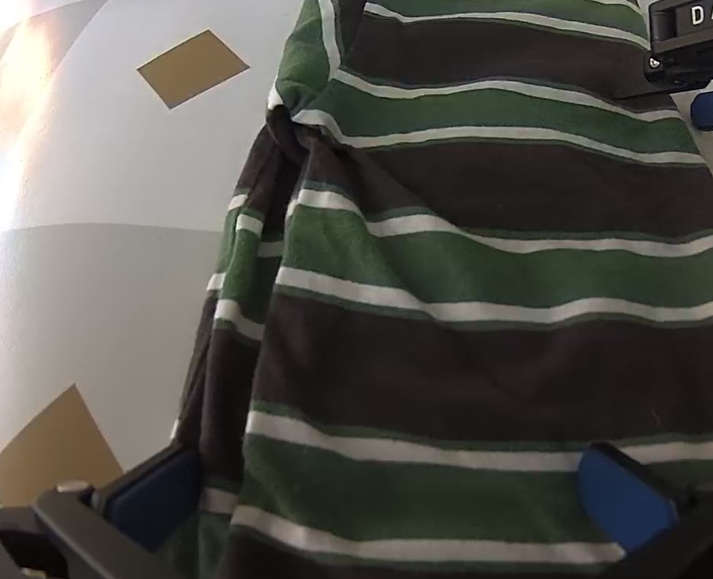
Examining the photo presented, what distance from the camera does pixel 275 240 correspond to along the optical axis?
0.188m

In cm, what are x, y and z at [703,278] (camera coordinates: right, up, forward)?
(12.3, 0.5, 18.2)

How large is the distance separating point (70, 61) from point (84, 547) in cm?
28.3

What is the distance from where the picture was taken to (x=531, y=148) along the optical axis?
0.206m

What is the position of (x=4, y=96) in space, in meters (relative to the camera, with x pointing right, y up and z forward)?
(-0.202, 0.112, 0.277)

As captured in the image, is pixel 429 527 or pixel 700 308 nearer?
pixel 429 527

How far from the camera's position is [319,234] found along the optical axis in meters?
0.181

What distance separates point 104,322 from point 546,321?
14.3 centimetres

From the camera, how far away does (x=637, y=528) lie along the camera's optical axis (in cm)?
10.1

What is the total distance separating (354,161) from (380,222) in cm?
2.7

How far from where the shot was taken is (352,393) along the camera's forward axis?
0.157m

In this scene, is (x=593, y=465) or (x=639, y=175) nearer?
(x=593, y=465)

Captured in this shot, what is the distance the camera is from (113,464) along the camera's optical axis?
0.156 m

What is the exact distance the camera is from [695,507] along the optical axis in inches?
3.07

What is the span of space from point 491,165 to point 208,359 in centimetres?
11.7

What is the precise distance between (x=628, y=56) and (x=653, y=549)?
0.248 meters

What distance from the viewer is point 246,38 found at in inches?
10.56

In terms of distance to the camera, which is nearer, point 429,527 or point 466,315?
point 429,527

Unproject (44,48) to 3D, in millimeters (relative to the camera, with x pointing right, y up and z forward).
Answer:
(-188, 146, 293)

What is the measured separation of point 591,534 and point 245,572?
0.089m

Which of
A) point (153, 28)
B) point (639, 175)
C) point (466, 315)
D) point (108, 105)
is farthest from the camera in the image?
point (153, 28)

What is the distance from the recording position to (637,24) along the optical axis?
0.255m

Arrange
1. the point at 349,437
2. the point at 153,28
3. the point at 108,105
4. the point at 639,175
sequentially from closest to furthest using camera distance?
1. the point at 349,437
2. the point at 639,175
3. the point at 108,105
4. the point at 153,28
